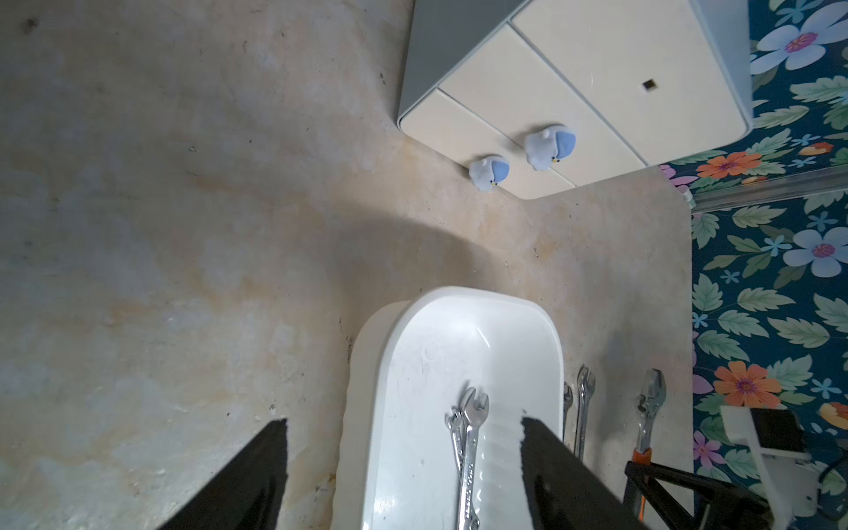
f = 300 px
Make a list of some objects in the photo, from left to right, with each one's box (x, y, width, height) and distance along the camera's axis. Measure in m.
1. white drawer cabinet: [398, 0, 354, 199], 0.161 m
2. silver wrench: [458, 388, 31, 142], 0.248 m
3. silver wrench: [574, 365, 22, 97], 0.370 m

